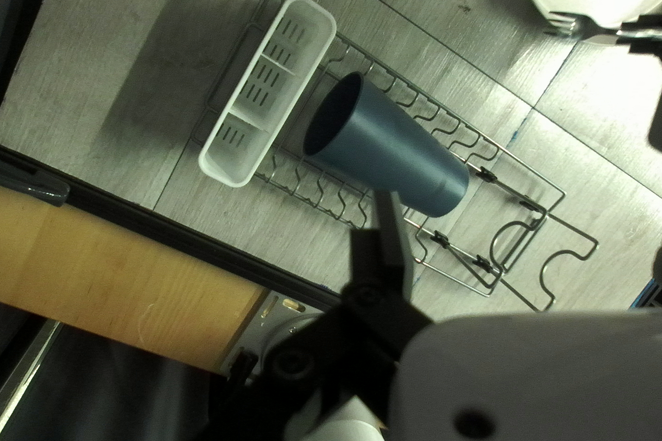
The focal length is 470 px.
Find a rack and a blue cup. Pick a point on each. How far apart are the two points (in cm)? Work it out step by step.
Rack: pixel (338, 197), depth ≈ 51.2 cm
Blue cup: pixel (367, 140), depth ≈ 39.6 cm
Offset in the image plane ≈ 5.2 cm
Depth offset = 51.2 − 39.6 = 11.6 cm
Straight-line distance = √(offset in the image plane² + depth offset²) = √(5.2² + 11.6²) = 12.7 cm
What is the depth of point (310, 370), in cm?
9.3
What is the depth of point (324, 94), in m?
0.47
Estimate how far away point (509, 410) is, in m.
0.07
